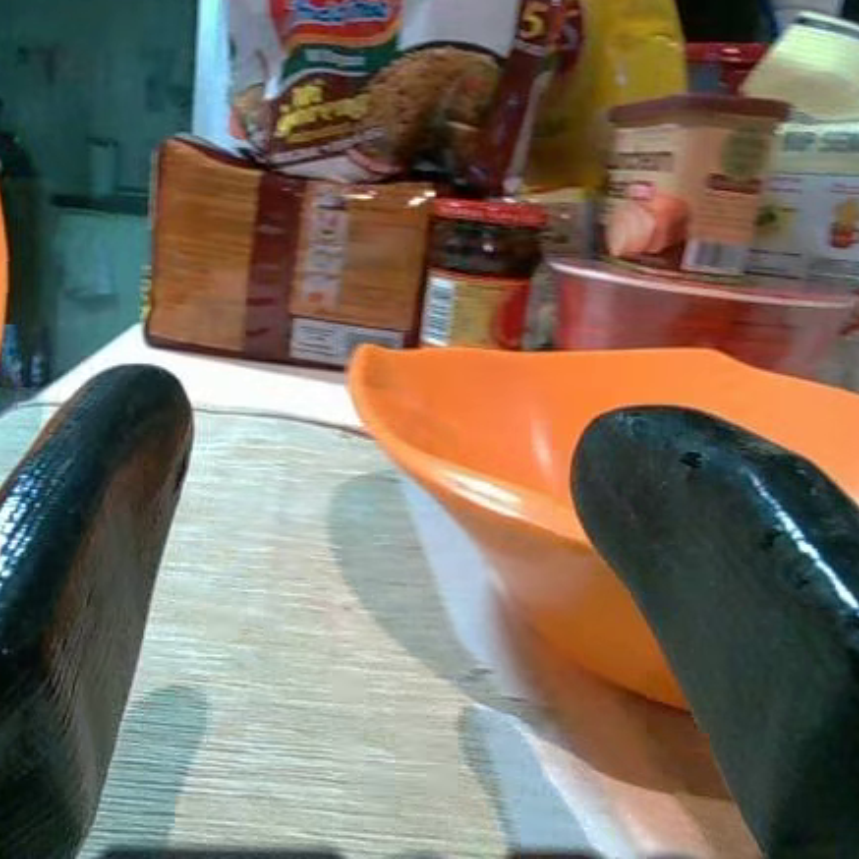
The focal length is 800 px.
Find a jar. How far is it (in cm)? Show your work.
Pixel: (486, 240)
Edge pixels: (429, 269), (529, 279)
Apparent size = sqrt((529 - 429)^2 + (279 - 269)^2) = 100 px
Real size: about 5.3 cm
Depth = focal length * real size / apparent size = 800 * 5.3 / 100 = 42.4 cm
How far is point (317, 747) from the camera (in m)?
0.155
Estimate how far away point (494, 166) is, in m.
0.452
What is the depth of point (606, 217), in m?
0.419
